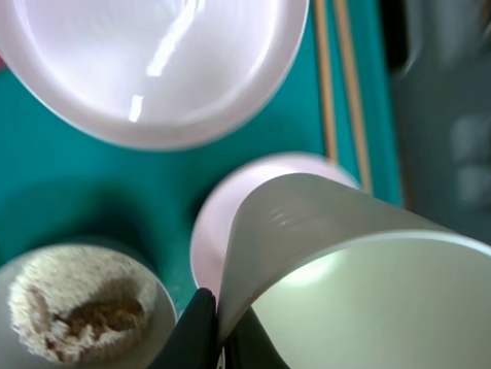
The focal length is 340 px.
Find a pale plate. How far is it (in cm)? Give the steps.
Pixel: (147, 62)
Opposite edges: (14, 75), (285, 75)
Size in the image = 285 - 14 = 271 px
Physical size ≈ 16.0 cm
Distance from the camera = focal length * physical size / size in the image = 340 * 16.0 / 271 = 20.1 cm
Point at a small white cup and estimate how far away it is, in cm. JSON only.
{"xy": [374, 269], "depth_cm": 12.4}
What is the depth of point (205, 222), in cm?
20.6
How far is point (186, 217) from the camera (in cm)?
24.3
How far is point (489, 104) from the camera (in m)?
0.19
